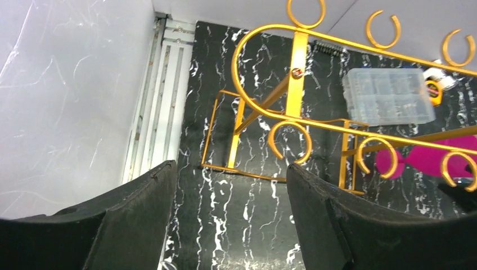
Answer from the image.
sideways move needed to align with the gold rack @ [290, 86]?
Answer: 47mm to the right.
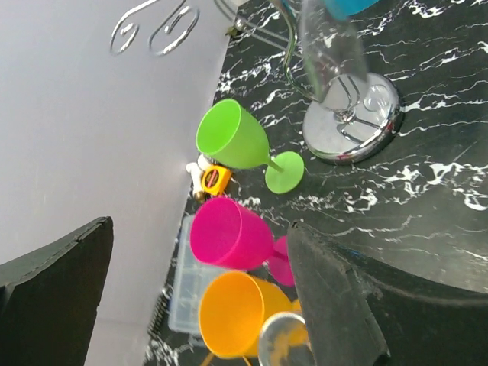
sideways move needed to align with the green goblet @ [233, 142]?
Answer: 40mm to the right.
